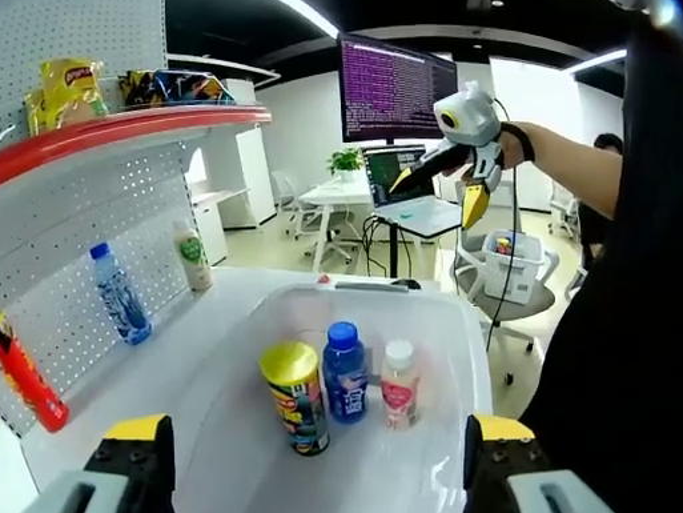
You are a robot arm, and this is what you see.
Which sits further from the lens, the surface at <372, 132> or the surface at <316, 145>? Tell me briefly.
=> Probably the surface at <316, 145>.
distance the surface at <372, 132> and the surface at <280, 68>
Tell me briefly.
=> Just about 467.5 cm.
In this picture, how far from the camera is the surface at <482, 341>? Tell me briefly.
=> Around 28.2 cm.
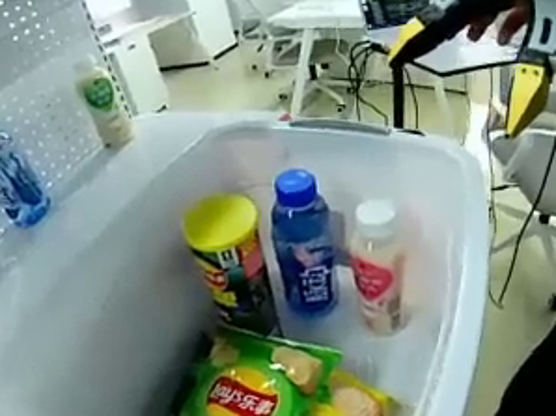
Which sits further from the lens, the surface at <381, 403> or the surface at <346, 366>? Tell me briefly.
=> Probably the surface at <346, 366>.
distance the surface at <500, 252> and the surface at <183, 10>
Tell me briefly.
=> Just about 385.0 cm.
In this picture, how far from the camera is the surface at <183, 10>? Tell me briefly.
=> Around 384.8 cm.
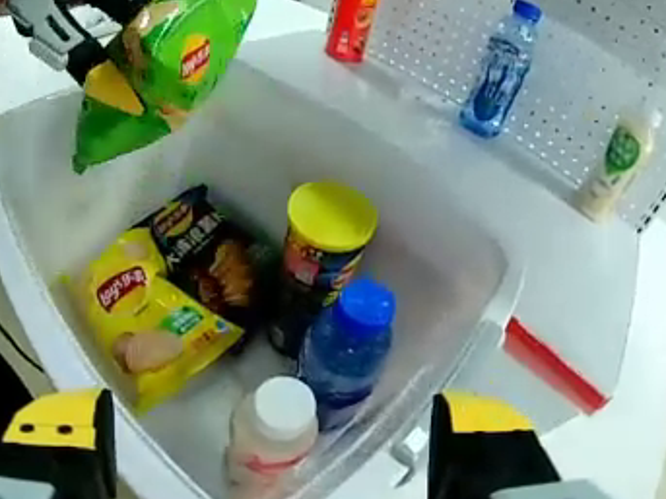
Which sits further from the lens, the surface at <463, 274> or the surface at <515, 166>? Tell me briefly.
=> Probably the surface at <515, 166>.
distance the surface at <463, 274> and the surface at <55, 99>
Tell me briefly.
=> Just about 40.5 cm.
In this picture, how far from the camera is the surface at <544, 313>? Tell me briefly.
=> Around 36.1 cm.
